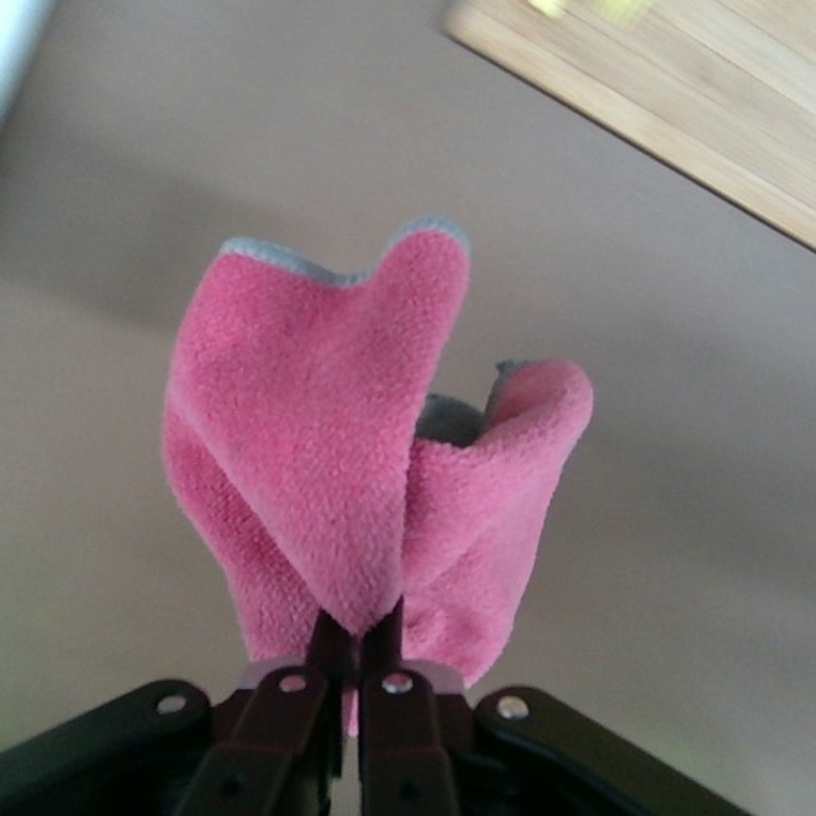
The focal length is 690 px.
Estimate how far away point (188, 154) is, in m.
0.43
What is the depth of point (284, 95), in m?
0.42
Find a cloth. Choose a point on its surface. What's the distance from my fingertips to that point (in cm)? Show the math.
Where the fingertips would meet: at (362, 656), depth: about 16.4 cm
Cloth: at (341, 490), depth: about 13.6 cm
Forward = object depth - fingertip depth = 13.6 - 16.4 = -2.8 cm
Right of the fingertips: about -0.2 cm
Down from the fingertips: about -4.4 cm
Total distance = sqrt(forward^2 + right^2 + down^2) = sqrt((-2.8)^2 + (-0.2)^2 + (-4.4)^2) = 5.2 cm
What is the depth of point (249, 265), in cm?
17.3
